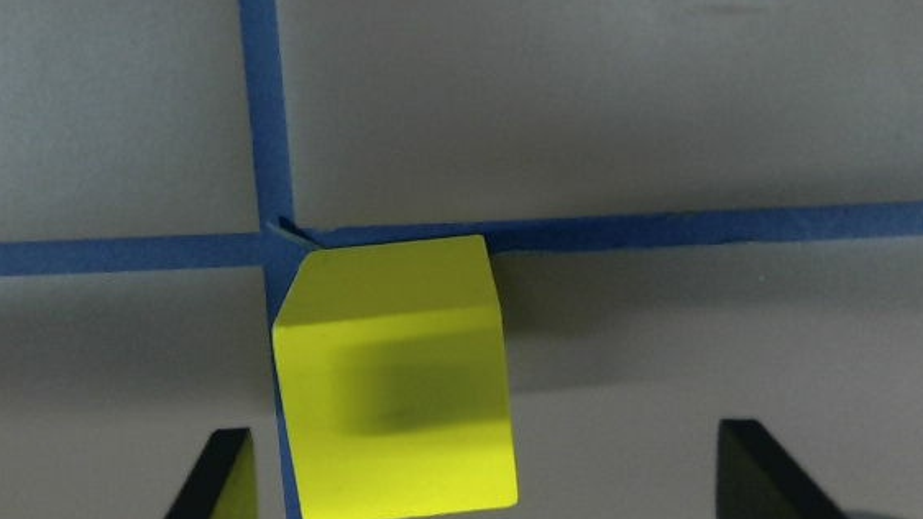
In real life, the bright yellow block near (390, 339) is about 6.6 centimetres long.
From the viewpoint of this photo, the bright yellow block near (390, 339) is 16.0 centimetres away.
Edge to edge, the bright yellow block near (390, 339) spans 4.7 centimetres.
